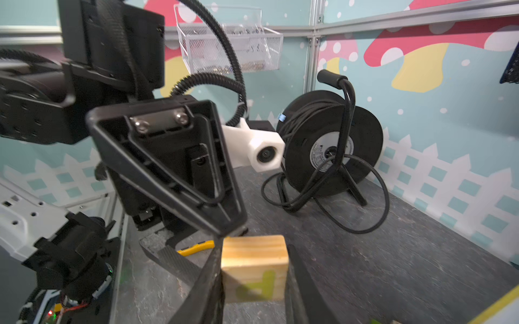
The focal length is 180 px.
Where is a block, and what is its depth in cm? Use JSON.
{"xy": [255, 257], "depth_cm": 8.0}
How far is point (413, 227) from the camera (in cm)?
44.0
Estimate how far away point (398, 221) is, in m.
0.456
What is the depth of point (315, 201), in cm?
52.6
